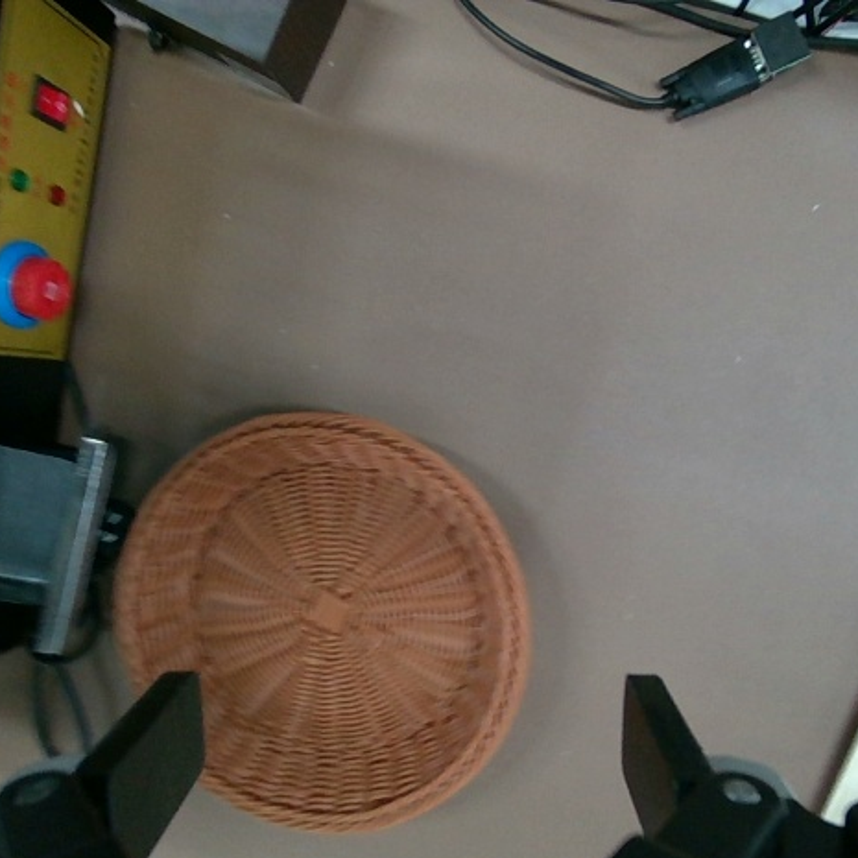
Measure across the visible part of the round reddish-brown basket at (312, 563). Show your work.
Physical size ≈ 29.0 cm
Opposite edges: (205, 443), (452, 793)
Size in pixels = √((452 − 205)² + (793 − 443)²) = 428 px
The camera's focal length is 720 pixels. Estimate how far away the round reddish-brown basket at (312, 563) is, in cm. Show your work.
Distance = focal length × physical size ÷ size in pixels = 720 × 29.0 ÷ 428 = 48.8 cm
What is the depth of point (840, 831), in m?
0.100
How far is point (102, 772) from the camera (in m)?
0.112
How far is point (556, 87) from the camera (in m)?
0.492
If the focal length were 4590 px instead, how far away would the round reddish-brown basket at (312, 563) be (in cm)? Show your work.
Distance = focal length × physical size ÷ size in pixels = 4590 × 29.0 ÷ 428 = 311.0 cm
